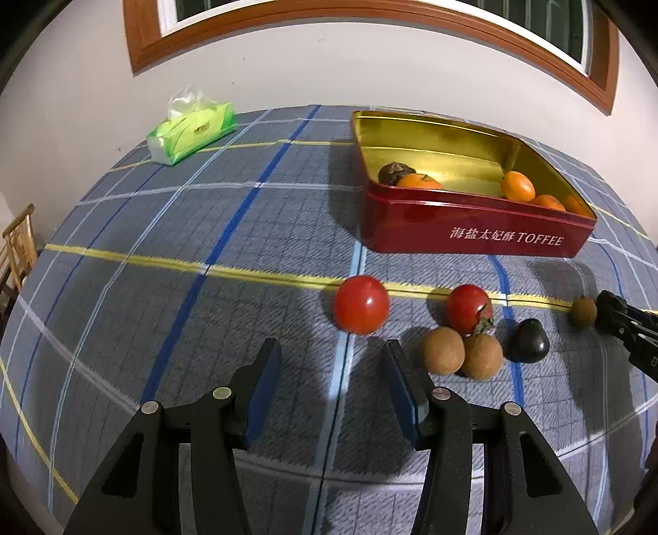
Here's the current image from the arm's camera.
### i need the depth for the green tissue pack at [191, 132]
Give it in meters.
0.285

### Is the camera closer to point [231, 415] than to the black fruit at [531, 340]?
yes

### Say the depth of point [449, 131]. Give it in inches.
9.7

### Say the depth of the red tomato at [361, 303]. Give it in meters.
0.118

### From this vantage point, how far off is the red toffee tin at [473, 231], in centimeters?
15.0

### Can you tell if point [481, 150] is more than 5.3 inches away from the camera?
yes

